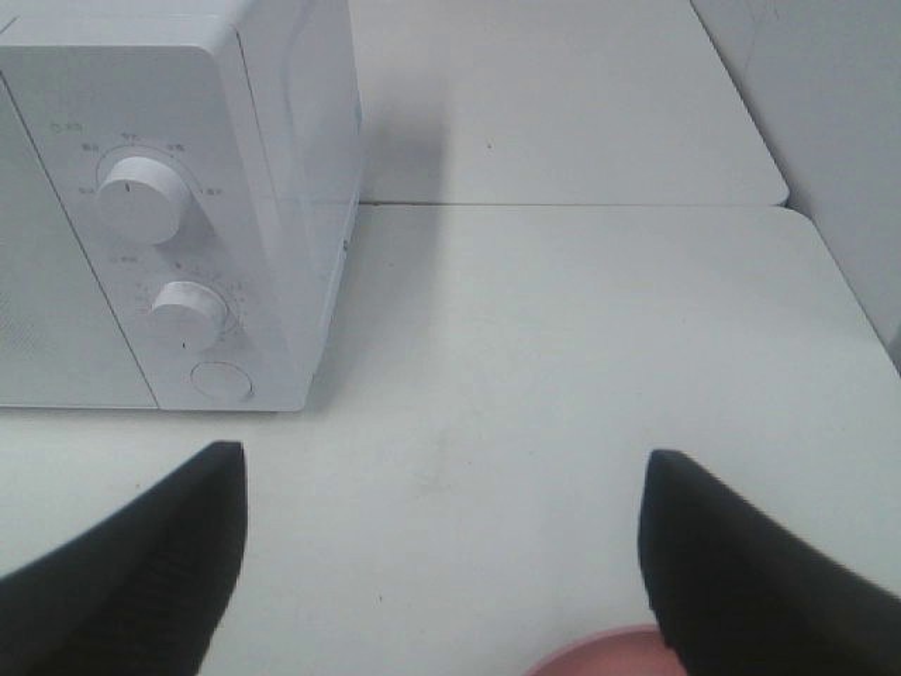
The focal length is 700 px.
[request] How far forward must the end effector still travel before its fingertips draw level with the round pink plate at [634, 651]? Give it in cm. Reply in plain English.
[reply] In the pointing direction, the distance still to close between the jaws and the round pink plate at [634, 651] is 15.9 cm.
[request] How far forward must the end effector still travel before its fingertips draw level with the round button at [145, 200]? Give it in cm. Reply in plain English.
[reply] In the pointing direction, the distance still to close between the jaws and the round button at [145, 200] is 20.9 cm.
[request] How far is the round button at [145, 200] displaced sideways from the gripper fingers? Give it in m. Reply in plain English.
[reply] The lateral offset of the round button at [145, 200] from the gripper fingertips is 0.130 m left.
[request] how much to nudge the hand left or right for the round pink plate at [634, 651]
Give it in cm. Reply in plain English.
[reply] The horizontal offset in the image from the tool tip to the round pink plate at [634, 651] is 9.1 cm right.
